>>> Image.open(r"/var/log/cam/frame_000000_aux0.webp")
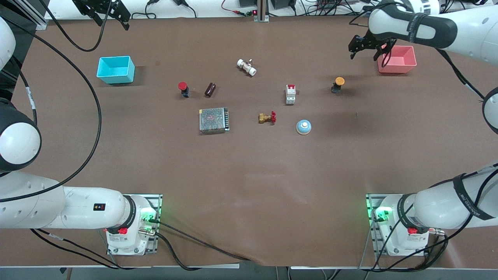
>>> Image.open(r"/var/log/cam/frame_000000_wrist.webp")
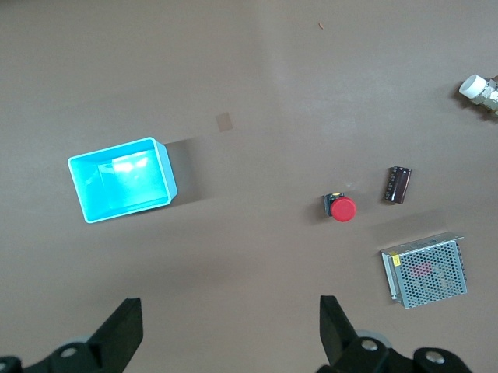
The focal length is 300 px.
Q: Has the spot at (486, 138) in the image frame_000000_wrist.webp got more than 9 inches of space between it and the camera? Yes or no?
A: yes
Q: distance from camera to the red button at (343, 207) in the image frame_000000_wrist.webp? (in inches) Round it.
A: 18 inches
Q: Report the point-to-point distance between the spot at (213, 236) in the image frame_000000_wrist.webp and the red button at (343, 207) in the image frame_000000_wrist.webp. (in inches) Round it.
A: 9 inches
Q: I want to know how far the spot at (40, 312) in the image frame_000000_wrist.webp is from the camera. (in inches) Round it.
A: 22 inches
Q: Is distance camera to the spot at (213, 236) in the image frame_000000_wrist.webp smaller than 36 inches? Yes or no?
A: yes
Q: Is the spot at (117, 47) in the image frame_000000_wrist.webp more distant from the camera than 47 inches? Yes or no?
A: no
